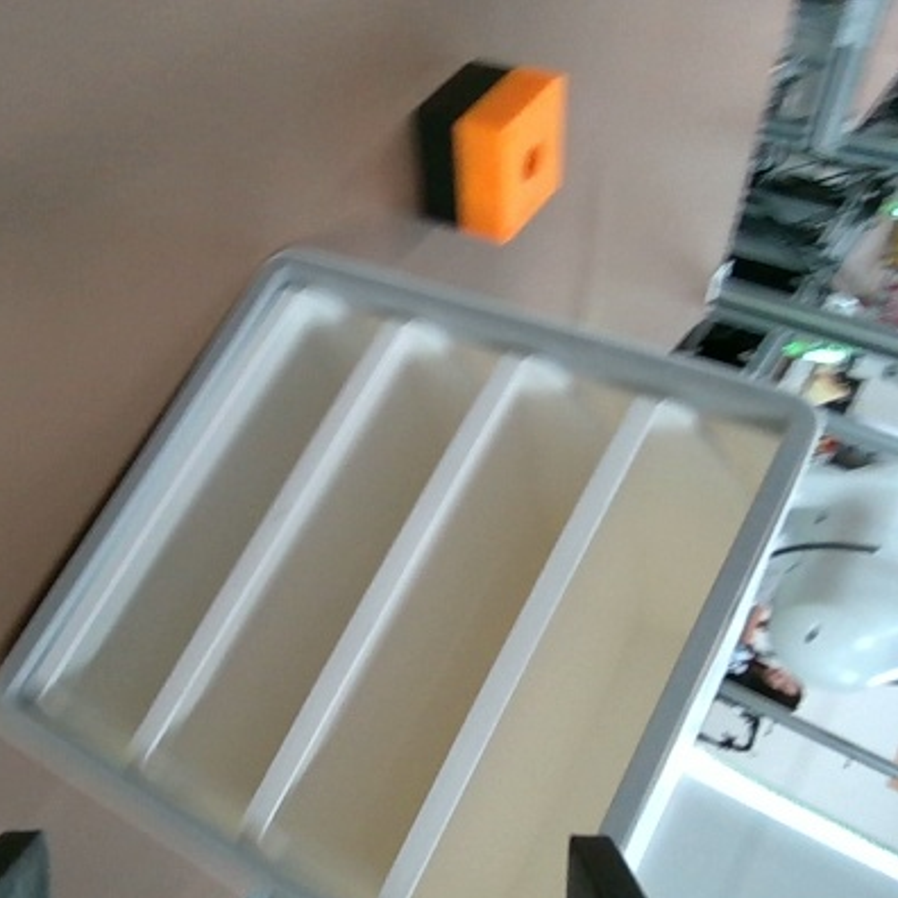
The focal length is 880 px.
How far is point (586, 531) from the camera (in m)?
0.37
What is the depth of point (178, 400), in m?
0.46
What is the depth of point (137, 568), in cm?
44.5
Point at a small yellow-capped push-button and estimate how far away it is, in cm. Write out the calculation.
Position in the image: (488, 128)
Edges: (486, 236), (493, 66)
Apparent size = √((493 − 486)² + (236 − 66)²) = 170 px
Real size ≈ 10.2 cm
Distance = focal length × real size / apparent size = 880 × 10.2 / 170 = 52.8 cm
